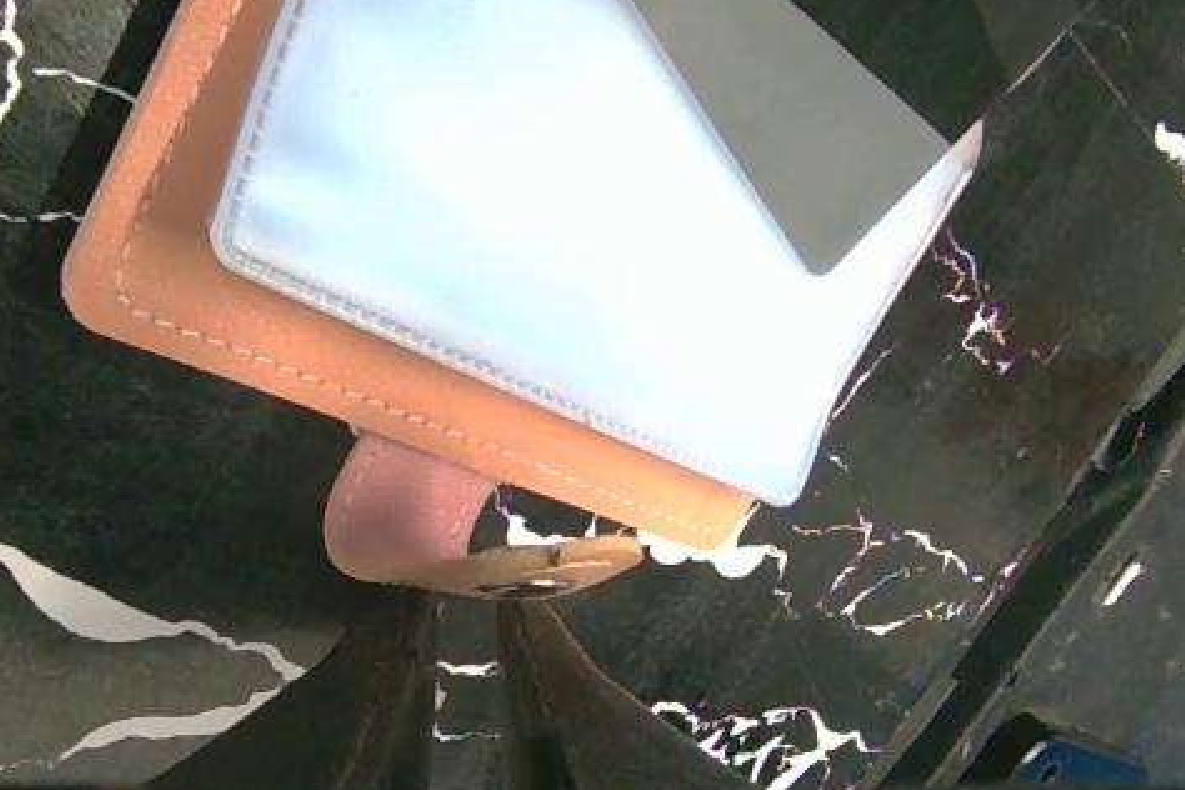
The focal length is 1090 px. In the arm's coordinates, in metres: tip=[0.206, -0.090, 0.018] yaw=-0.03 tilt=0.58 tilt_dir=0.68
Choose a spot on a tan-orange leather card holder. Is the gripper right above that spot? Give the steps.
Tan-orange leather card holder: at (153, 288)
Spot straight below the gripper: (446, 586)
Offset right in the picture: about -0.035 m
Offset up in the picture: about 0.051 m
Picture right, in the arm's axes = (cos(yaw), sin(yaw)) = (cos(-0.03), sin(-0.03)) = (1.000, -0.030)
Picture up, in the arm's axes = (-sin(yaw), cos(yaw)) = (0.030, 1.000)
Move = offset right * picture right + offset up * picture up = -0.035 * (1.000, -0.030) + 0.051 * (0.030, 1.000) = (-0.033, 0.052) m
Goal = tip + move = (0.206, -0.090) + (-0.033, 0.052) = (0.173, -0.038) m
Length of the move = sqrt((-0.033)^2 + 0.052^2) = 0.062 m
Lined up (within 0.02 m)? 0.062 >= 0.02, so no
